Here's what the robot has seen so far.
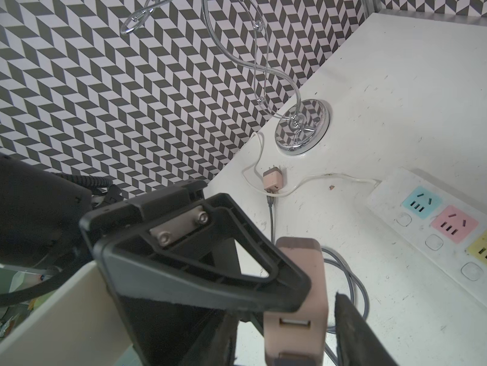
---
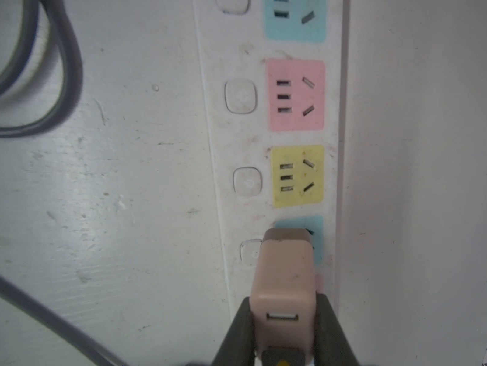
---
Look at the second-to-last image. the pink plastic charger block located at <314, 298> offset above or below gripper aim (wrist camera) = Up: 0.6 inches.
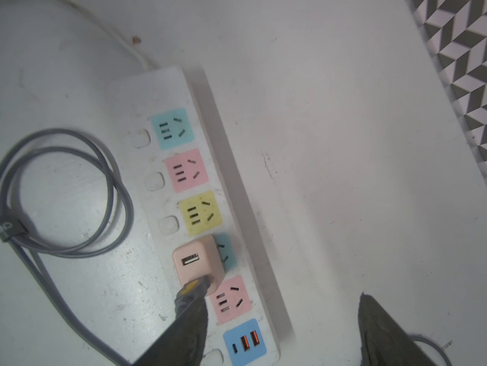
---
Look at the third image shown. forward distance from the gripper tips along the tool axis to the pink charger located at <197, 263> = 2.5 inches.
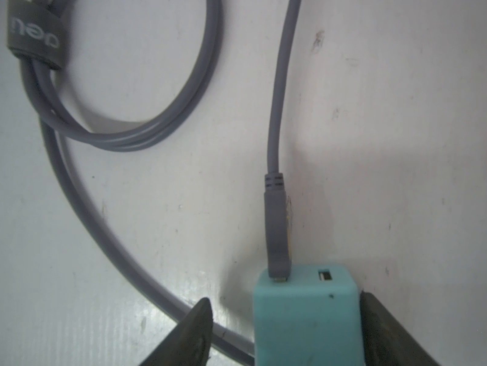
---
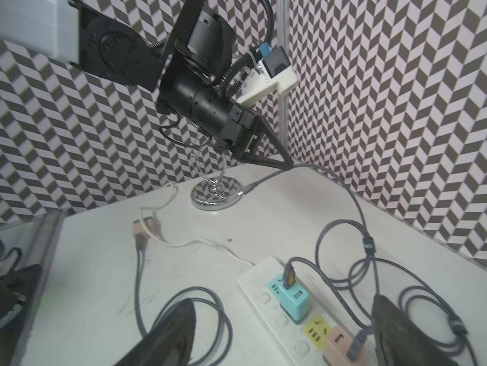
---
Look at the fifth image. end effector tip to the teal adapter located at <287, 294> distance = 7.9 inches.
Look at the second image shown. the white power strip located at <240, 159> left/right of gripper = Left.
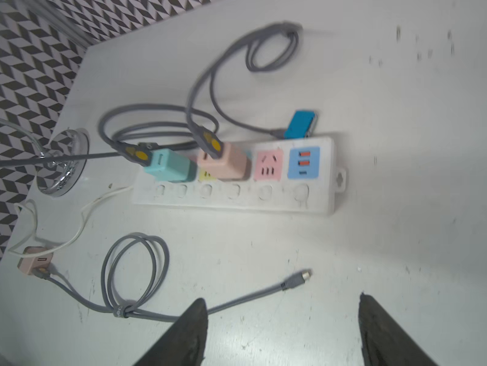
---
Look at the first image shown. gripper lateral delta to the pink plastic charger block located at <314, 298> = Right: 0.5 inches.
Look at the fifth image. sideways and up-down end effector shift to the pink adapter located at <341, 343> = Right: 3.0 inches; down: 6.2 inches.
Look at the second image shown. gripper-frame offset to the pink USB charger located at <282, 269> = Right: 0.0 inches; up: 0.9 inches; forward: 0.0 inches.
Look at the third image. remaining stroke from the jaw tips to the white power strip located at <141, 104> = 6.2 inches.
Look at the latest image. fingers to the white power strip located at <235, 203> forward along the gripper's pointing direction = 6.0 inches.
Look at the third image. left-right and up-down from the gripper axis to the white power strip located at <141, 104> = Left: 5.3 inches; up: 2.7 inches.
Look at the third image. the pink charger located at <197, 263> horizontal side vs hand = Left.
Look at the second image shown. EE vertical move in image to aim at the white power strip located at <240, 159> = Up.
